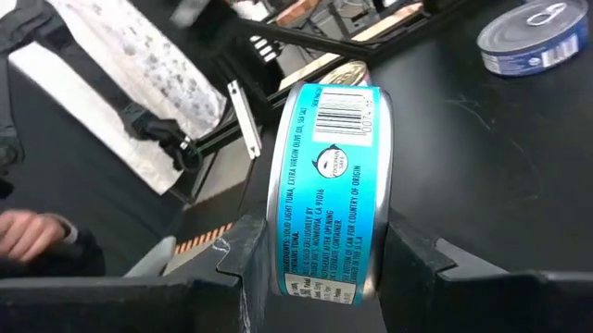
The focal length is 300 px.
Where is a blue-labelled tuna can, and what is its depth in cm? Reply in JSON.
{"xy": [330, 177], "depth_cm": 8.7}
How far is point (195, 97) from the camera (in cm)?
297.2
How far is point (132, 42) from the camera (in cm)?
265.0
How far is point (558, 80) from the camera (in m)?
0.271
